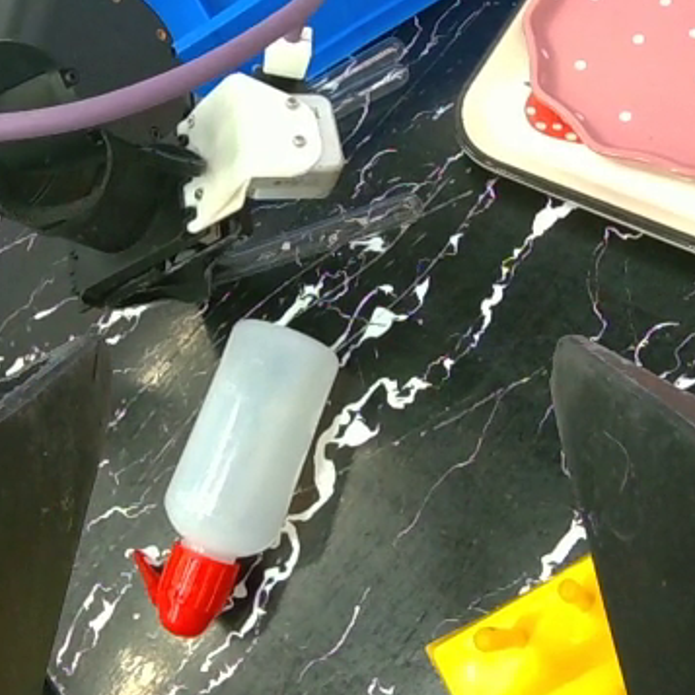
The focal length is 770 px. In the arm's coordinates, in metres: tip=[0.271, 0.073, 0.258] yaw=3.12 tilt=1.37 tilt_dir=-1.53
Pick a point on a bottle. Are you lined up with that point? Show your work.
Bottle: at (234, 483)
Going straight down, the gripper lands at: (487, 531)
Offset right in the picture ~ -0.107 m
Offset up in the picture ~ 0.020 m
Picture right, in the arm's axes = (cos(yaw), sin(yaw)) = (cos(3.12), sin(3.12)) = (-1.000, 0.022)
Picture up, in the arm's axes = (-sin(yaw), cos(yaw)) = (-0.022, -1.000)
Move = offset right * picture right + offset up * picture up = -0.107 * (-1.000, 0.022) + 0.020 * (-0.022, -1.000) = (0.107, -0.022) m
Target = tip + move = (0.271, 0.073) + (0.107, -0.022) = (0.378, 0.051) m
Length of the move = sqrt(0.107**2 + (-0.022)**2) = 0.109 m
Lined up (within 0.02 m)? 0.109 >= 0.02, so no
